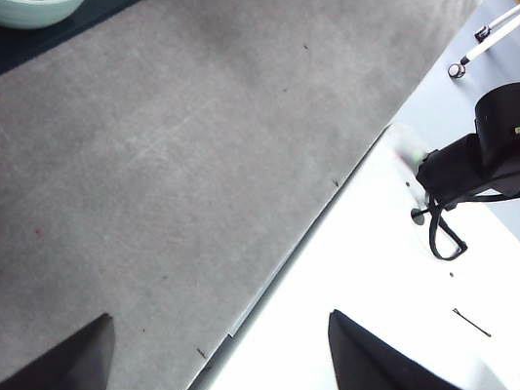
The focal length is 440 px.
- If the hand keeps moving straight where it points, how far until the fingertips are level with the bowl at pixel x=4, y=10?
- 0.203 metres along the approach axis.
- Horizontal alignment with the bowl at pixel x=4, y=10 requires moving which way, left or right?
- Easy: left.
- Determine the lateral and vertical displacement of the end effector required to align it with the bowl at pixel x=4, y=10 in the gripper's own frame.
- It's 0.139 metres to the left and 0.096 metres up.
